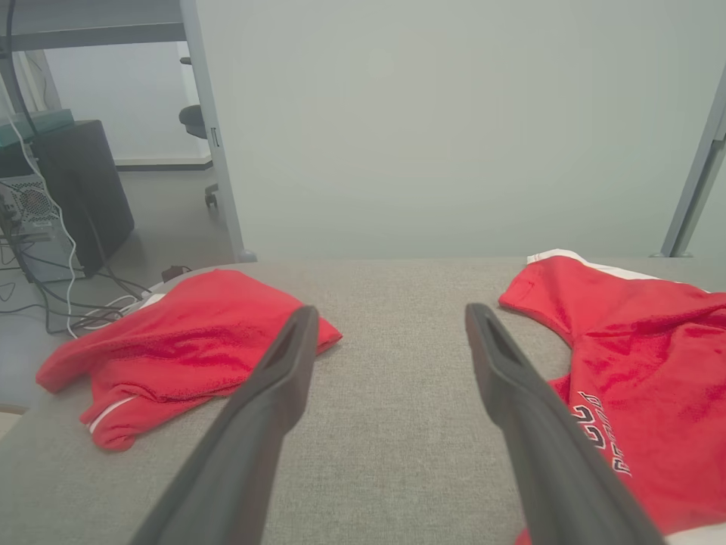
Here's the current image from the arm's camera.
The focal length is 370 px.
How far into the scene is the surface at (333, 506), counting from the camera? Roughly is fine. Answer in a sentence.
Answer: It's roughly 216 mm from the lens.
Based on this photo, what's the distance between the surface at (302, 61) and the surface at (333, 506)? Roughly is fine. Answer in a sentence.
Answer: The distance is about 708 mm.
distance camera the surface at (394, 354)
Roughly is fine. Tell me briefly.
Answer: 324 mm, roughly.
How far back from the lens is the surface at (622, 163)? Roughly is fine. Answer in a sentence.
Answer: I'd say 716 mm.
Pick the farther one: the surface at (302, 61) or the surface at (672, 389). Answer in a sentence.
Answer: The surface at (302, 61) is further.
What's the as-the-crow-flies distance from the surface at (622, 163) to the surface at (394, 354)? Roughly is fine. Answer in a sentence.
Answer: They're about 706 mm apart.
